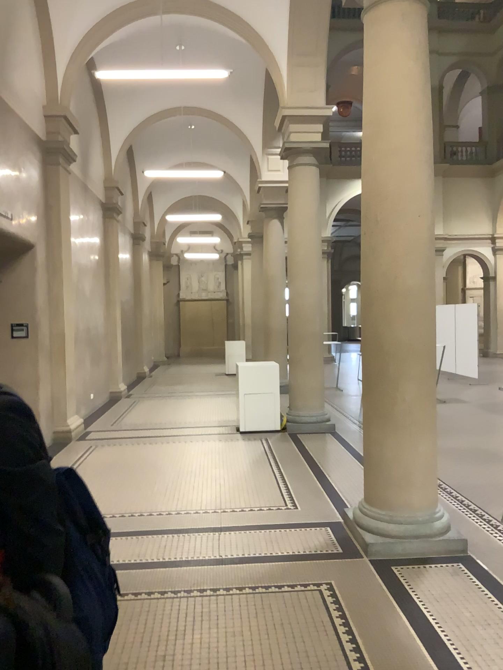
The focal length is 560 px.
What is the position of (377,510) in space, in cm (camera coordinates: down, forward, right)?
(133, 409, 93)

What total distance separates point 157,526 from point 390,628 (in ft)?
6.90

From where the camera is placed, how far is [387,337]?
4.05 m

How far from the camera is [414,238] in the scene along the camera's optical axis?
3986 millimetres

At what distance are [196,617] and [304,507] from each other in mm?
1810

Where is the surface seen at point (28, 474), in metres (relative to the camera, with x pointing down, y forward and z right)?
(0.31, 1.19, -0.47)

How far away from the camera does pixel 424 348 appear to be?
13.1 feet

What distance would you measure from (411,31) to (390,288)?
5.95ft

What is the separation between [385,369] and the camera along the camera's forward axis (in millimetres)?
4070

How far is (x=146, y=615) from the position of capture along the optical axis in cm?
314

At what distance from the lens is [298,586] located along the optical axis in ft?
11.3

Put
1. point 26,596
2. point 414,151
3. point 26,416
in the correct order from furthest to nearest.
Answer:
point 414,151 > point 26,416 > point 26,596

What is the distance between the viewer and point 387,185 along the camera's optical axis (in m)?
4.01

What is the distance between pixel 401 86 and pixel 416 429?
244cm

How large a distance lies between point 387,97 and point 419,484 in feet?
9.13

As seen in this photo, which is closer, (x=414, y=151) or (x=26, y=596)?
(x=26, y=596)

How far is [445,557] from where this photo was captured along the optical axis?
3.80m

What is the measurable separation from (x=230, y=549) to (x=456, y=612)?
1553 millimetres

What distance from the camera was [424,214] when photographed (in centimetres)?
401

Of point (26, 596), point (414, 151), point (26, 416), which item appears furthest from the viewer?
point (414, 151)

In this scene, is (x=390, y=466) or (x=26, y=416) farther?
(x=390, y=466)

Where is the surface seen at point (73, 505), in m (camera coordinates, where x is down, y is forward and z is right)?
(0.42, 1.33, -0.42)
